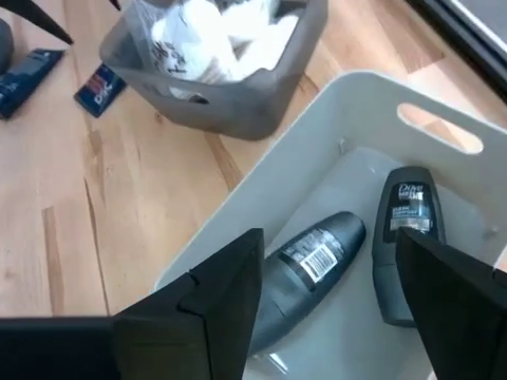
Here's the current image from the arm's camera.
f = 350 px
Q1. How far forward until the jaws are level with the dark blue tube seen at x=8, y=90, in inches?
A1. 11.0 in

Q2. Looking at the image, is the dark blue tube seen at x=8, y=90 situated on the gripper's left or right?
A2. Left

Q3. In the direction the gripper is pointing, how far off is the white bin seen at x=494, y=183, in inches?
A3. 4.2 in

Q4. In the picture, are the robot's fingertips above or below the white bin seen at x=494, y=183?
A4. Below

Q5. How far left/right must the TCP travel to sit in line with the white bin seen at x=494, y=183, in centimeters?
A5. 10.8 cm to the right

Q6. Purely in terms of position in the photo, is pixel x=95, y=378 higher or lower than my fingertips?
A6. Lower

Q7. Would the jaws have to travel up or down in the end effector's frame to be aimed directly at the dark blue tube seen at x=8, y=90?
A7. Up

